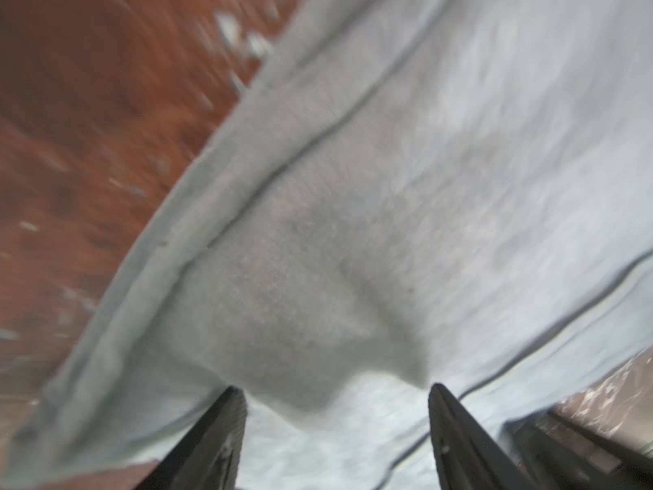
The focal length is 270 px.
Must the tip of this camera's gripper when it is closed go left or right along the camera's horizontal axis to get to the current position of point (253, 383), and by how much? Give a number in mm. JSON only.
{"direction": "left", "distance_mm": 30}

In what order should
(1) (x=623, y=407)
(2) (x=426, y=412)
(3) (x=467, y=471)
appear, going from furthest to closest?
(1) (x=623, y=407)
(2) (x=426, y=412)
(3) (x=467, y=471)

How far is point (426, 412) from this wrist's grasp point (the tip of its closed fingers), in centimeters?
7.3

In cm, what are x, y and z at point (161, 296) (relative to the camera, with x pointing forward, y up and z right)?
(8.3, -1.4, -4.8)

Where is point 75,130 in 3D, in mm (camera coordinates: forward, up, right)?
(70, 26, -62)

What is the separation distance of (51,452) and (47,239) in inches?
2.53

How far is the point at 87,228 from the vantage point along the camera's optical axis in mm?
77

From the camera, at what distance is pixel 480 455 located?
0.202 feet

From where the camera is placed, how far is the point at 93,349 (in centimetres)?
8.5

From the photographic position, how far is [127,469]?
4.04 inches

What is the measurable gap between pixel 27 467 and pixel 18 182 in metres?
0.083

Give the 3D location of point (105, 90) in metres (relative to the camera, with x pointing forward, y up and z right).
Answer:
(0.070, 0.036, -0.054)

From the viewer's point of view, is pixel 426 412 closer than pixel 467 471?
No

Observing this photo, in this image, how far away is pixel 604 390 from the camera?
10.25 inches

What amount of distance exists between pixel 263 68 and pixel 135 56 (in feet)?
0.101

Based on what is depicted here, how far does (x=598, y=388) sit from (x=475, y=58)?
0.339 metres

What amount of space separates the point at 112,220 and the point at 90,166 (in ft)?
0.045

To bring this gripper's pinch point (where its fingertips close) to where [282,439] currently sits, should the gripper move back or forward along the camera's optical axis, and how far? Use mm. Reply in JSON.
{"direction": "forward", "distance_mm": 25}

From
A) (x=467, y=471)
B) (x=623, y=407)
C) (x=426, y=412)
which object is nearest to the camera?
(x=467, y=471)

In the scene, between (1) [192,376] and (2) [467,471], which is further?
(1) [192,376]

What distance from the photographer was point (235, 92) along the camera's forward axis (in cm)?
7.9

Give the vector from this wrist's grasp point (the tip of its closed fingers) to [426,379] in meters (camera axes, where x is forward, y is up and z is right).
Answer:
(0.034, -0.009, 0.044)

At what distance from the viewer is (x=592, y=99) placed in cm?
7.0

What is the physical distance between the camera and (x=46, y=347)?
0.269 feet

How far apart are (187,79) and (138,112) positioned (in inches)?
0.59

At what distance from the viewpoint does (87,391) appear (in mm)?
86
